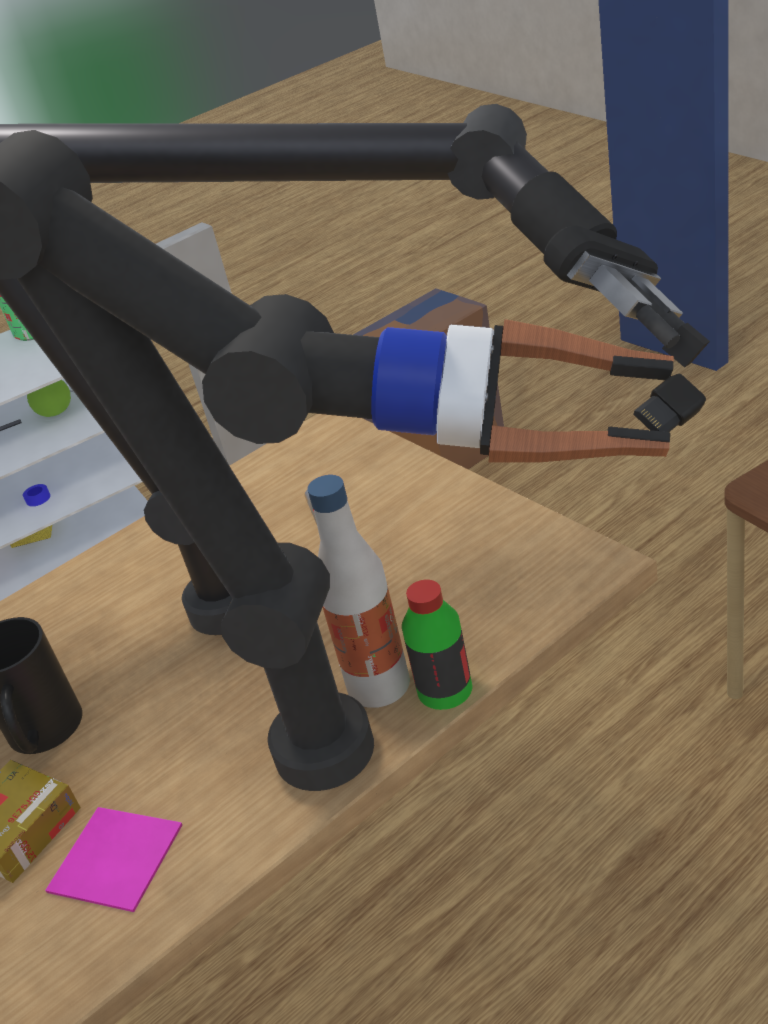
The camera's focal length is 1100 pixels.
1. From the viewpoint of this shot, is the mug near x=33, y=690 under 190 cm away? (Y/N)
Y.
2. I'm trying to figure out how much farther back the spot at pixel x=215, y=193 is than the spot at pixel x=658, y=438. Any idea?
Around 406.2 cm deeper.
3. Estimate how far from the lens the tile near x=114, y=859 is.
Roughly 92.1 cm from the viewpoint.
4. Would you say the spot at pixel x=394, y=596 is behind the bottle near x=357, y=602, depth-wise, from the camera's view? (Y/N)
Y.
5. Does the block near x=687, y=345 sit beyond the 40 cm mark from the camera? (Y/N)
Y.
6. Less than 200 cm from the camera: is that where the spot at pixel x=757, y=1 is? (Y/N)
N.
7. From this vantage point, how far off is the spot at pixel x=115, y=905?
Around 88.4 cm.
